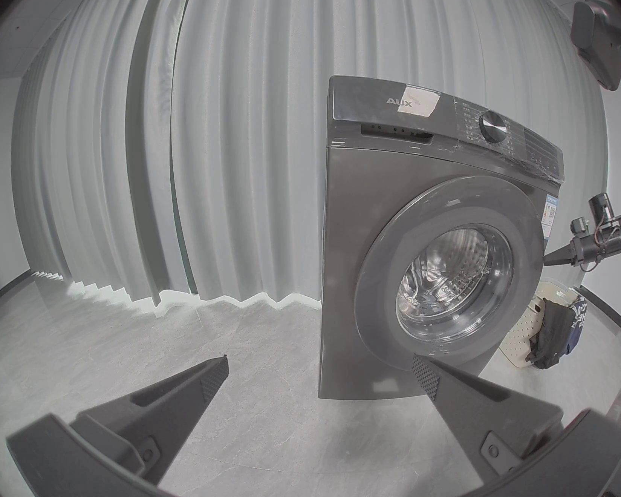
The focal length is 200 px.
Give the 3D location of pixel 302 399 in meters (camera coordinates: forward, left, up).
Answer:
(0.549, 0.031, -0.505)

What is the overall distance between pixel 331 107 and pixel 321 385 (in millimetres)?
667

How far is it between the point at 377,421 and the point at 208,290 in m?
1.02

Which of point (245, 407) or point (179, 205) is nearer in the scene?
point (245, 407)

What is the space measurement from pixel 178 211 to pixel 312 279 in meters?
0.77

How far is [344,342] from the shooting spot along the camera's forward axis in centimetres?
42.5

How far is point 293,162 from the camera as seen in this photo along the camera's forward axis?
81.9 centimetres

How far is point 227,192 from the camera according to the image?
846 millimetres

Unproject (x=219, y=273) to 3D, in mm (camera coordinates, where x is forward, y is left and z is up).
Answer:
(1020, 503, -132)

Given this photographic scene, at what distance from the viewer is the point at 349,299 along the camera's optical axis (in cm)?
38.0

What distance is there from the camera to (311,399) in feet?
1.81

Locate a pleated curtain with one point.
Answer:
(203, 159)

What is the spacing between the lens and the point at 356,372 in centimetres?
46.6

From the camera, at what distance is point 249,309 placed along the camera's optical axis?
3.331 feet

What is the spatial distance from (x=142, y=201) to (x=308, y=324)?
104.1 cm

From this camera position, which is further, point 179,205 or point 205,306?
point 205,306

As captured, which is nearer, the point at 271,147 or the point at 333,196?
the point at 333,196

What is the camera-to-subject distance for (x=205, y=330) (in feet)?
2.75
